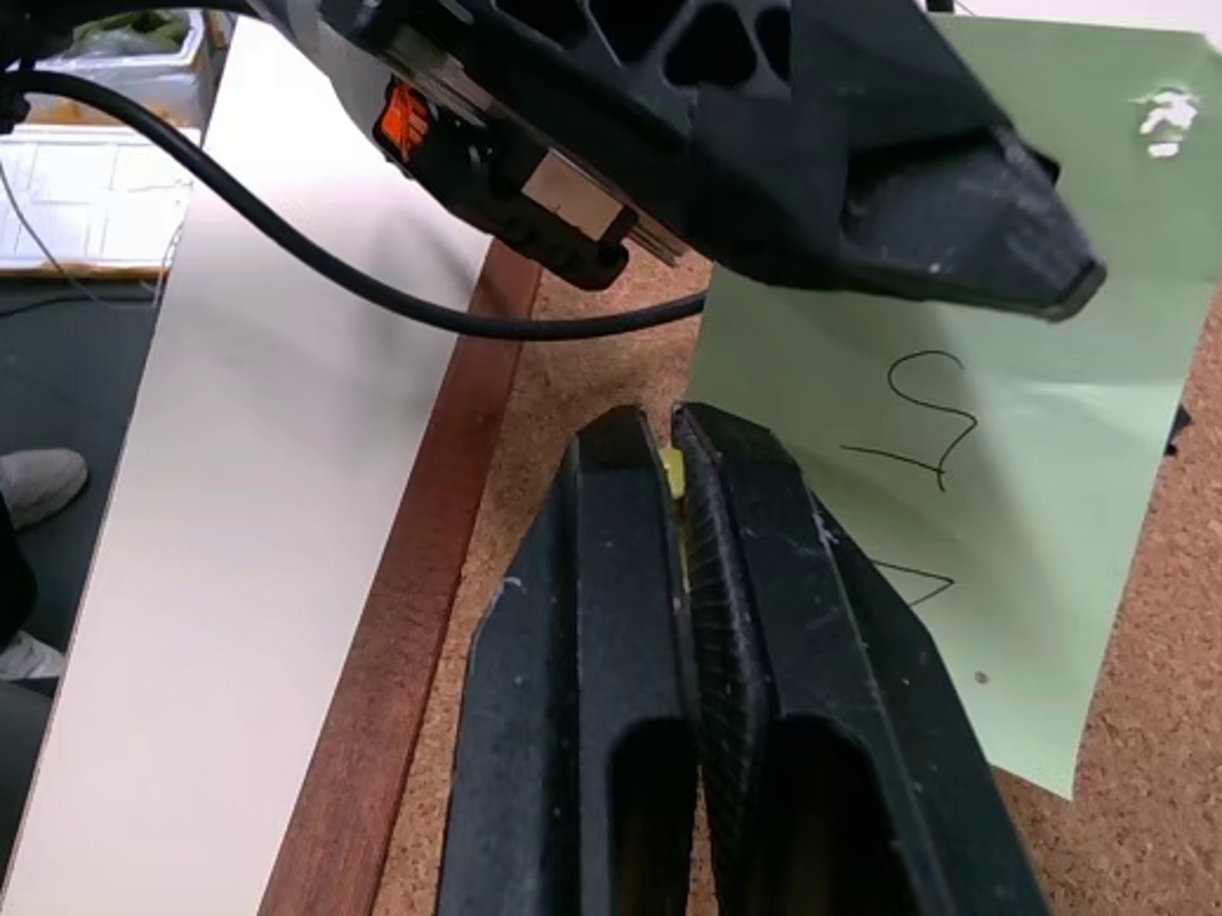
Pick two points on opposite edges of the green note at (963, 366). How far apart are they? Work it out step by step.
True size ≈ 5.5 cm
Edges: (718, 294), (1167, 426)
Size in the image = √((1167 − 718)² + (426 − 294)²) = 468 px
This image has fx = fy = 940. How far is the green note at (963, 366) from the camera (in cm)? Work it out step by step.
Depth = focal length × true size / size in the image = 940 × 5.5 / 468 = 11.0 cm
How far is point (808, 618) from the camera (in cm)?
6.4
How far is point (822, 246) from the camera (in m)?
0.079
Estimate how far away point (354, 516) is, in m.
0.215
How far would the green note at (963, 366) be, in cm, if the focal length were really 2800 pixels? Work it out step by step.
Depth = focal length × true size / size in the image = 2800 × 5.5 / 468 = 32.9 cm
